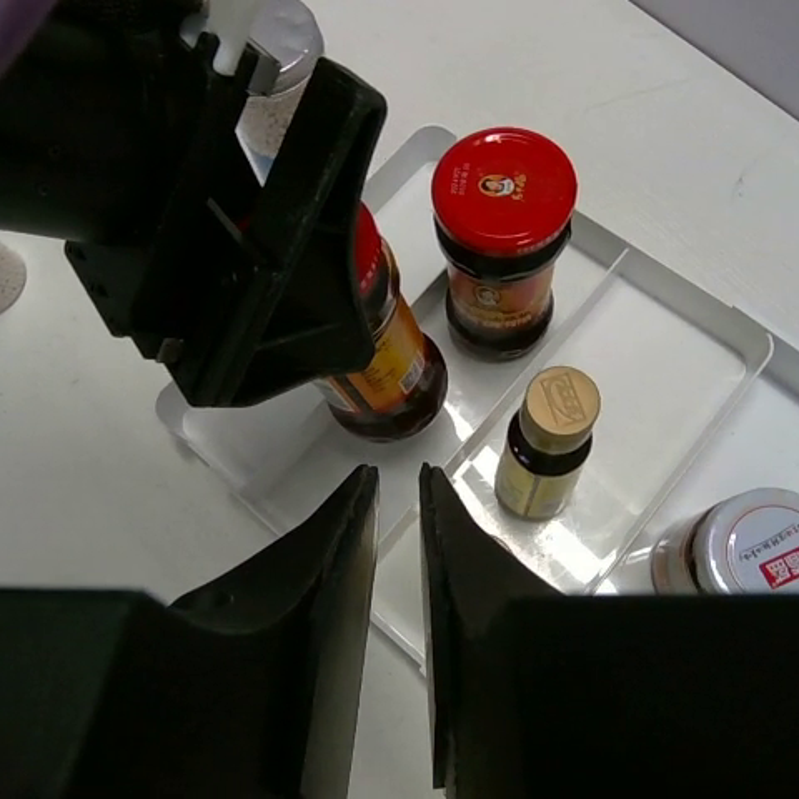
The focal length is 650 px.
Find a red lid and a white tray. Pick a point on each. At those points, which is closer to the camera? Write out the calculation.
Red lid: at (505, 182), depth ≈ 29.4 cm
White tray: at (719, 411), depth ≈ 38.6 cm
Comparison: 29.4 < 38.6
Closer: red lid
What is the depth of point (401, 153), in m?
0.438
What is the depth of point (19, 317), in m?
0.454
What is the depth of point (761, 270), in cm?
41.9
